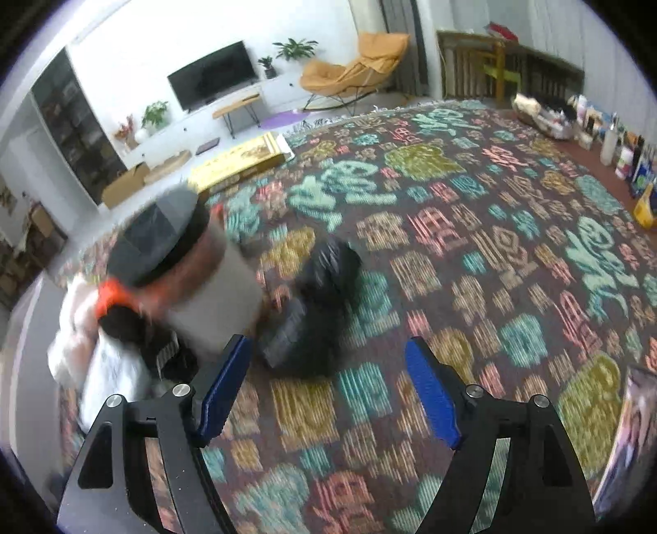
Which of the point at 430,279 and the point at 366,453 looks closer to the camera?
the point at 366,453

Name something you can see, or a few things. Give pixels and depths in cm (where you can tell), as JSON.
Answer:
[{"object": "black bag", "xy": [312, 312], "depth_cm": 16.0}, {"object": "clear bin", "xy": [197, 288]}]

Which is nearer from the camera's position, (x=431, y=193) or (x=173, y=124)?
(x=431, y=193)

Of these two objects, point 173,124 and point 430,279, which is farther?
point 173,124

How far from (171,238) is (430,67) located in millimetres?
2531

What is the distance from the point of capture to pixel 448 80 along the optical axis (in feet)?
5.016

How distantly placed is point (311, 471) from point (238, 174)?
396 millimetres

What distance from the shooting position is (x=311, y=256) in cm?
18.6

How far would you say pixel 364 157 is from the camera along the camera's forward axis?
33.7 cm

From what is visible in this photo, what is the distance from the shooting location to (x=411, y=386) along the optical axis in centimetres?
15.5

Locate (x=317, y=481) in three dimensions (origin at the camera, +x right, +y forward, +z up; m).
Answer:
(-0.005, 0.127, -0.140)

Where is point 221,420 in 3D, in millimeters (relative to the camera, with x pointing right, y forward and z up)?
(-35, 70, -50)

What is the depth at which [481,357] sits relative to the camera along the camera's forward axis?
0.498 feet

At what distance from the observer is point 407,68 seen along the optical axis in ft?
5.350

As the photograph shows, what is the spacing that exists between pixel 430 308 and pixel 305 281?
9.9 cm

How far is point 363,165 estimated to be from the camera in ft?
1.063

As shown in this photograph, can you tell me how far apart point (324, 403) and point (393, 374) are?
0.172 feet

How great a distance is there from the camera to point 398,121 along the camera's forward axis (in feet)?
1.333
